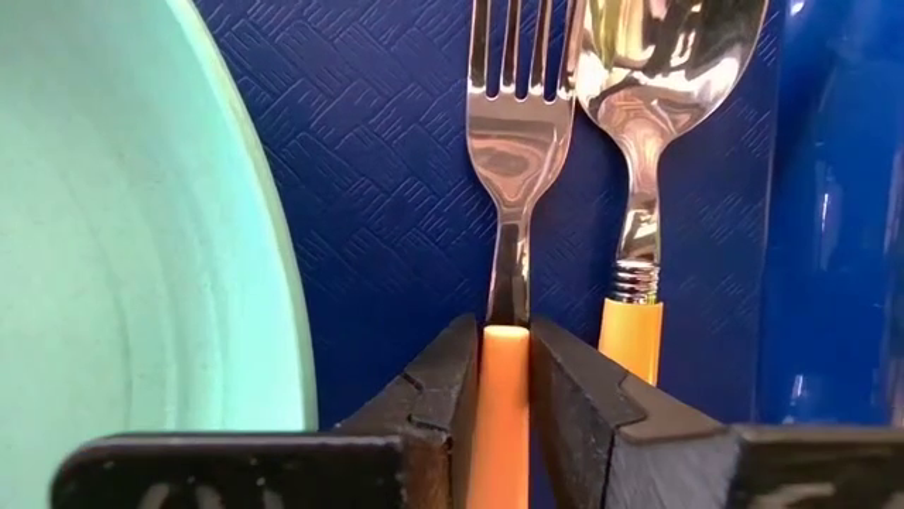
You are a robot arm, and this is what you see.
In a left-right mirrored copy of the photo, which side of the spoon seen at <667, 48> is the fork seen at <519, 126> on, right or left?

right

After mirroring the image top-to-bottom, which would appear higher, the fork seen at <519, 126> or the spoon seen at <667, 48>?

the fork

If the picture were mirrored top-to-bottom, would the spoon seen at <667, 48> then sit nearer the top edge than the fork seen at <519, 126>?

no

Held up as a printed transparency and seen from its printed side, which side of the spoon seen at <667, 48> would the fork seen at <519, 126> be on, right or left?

left

